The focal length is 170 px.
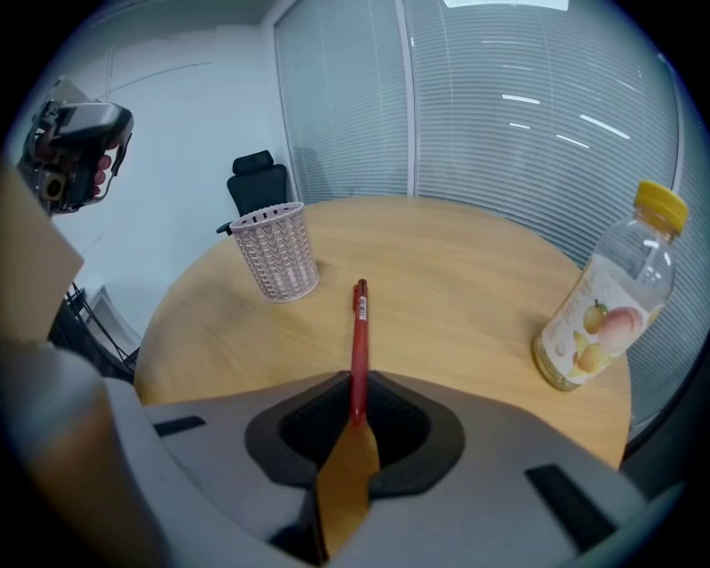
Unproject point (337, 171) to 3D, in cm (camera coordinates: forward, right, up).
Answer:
(95.8, -12.6, 75.3)

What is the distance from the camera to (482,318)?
15.2 centimetres

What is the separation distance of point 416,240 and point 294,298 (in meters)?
0.244

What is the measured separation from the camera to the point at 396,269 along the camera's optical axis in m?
0.233

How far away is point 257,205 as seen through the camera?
122.1cm

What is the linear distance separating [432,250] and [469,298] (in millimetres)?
124

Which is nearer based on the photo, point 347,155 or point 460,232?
point 460,232

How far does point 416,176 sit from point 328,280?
75.9 centimetres

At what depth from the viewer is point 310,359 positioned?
0.134 metres

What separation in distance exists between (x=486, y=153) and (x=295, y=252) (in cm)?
77.5

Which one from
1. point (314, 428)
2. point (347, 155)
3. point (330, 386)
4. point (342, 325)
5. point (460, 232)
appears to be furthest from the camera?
point (347, 155)

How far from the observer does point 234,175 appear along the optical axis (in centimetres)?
106.4

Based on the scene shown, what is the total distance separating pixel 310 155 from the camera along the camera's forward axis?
1.024m

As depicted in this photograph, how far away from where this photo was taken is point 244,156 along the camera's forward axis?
40.27 inches

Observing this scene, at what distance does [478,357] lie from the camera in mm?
120

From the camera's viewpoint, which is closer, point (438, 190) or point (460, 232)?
point (460, 232)

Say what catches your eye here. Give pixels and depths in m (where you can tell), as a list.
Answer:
- red pen [359, 333]: 0.137 m
- pink mesh cup [277, 251]

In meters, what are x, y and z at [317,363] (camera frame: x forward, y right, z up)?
(0.131, -0.033, -0.063)
